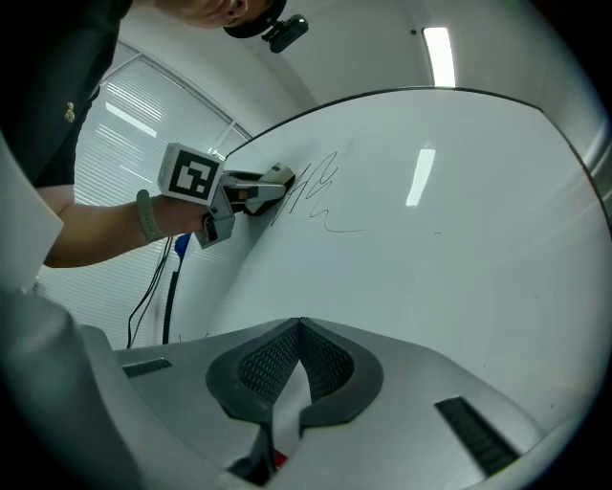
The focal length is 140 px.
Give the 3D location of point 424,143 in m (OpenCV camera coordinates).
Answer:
(0.184, -0.154, 0.162)

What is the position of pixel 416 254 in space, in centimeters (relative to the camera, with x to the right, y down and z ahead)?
(11.6, 1.4, 13.1)

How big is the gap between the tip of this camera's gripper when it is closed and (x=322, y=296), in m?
0.066

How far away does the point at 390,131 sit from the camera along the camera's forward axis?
0.657ft

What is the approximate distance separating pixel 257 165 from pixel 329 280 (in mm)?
372

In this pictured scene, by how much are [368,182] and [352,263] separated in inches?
4.67

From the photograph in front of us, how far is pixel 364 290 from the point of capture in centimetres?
14.5

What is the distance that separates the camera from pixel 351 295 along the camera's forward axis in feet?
0.494

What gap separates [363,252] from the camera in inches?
6.32

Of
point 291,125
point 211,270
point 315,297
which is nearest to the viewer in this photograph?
point 315,297

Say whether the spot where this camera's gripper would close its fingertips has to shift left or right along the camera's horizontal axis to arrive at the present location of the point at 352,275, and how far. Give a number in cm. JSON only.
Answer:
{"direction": "right", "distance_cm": 5.9}

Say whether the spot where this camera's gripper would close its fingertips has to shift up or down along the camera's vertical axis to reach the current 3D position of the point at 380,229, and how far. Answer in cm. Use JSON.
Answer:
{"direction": "up", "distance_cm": 6.7}

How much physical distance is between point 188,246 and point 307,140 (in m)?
0.522

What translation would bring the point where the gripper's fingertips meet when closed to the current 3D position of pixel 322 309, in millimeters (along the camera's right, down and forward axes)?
(26, 28, 54)

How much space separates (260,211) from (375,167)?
0.714 ft

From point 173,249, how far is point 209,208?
781 mm

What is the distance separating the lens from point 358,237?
0.557 feet

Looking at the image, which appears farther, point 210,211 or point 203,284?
point 203,284

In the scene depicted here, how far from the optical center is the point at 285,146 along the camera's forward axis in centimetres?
34.0

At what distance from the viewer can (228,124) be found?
0.819 metres

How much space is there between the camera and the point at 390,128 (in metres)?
0.202

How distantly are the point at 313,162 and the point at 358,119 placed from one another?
0.507 feet

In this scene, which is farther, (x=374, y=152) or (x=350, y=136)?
(x=350, y=136)

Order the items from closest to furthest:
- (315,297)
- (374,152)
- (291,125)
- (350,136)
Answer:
(315,297)
(374,152)
(350,136)
(291,125)

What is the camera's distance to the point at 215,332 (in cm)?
23.8

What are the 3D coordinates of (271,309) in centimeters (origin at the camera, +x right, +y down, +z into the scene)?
(-5.2, 10.0, 19.5)
